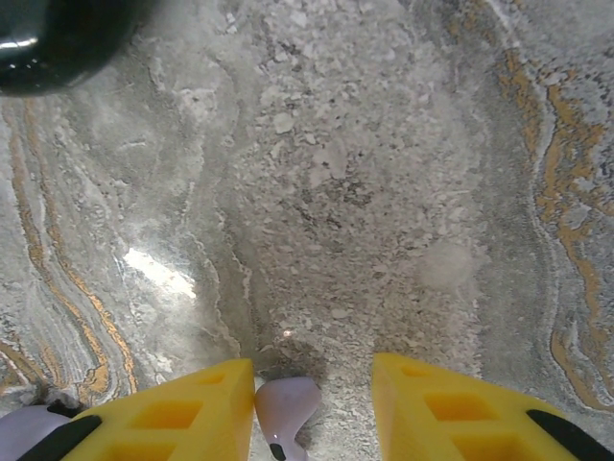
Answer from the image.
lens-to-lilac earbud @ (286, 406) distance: 9.0 cm
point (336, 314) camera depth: 9.1 cm
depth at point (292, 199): 8.1 cm
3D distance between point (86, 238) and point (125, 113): 3.1 cm
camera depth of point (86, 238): 8.7 cm
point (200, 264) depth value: 8.8 cm
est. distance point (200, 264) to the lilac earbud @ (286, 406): 4.0 cm
